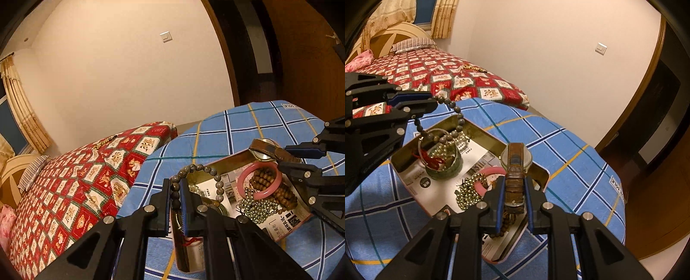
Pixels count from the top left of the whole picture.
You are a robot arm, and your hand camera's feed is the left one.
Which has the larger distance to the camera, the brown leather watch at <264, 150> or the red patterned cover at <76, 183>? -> The red patterned cover is deeper.
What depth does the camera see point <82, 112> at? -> It's roughly 147.8 cm from the lens.
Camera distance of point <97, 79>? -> Around 117.8 cm.
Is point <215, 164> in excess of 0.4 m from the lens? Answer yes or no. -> No.
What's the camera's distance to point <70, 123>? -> 163.2 cm from the camera.
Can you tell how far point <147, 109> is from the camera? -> Approximately 138.0 cm.
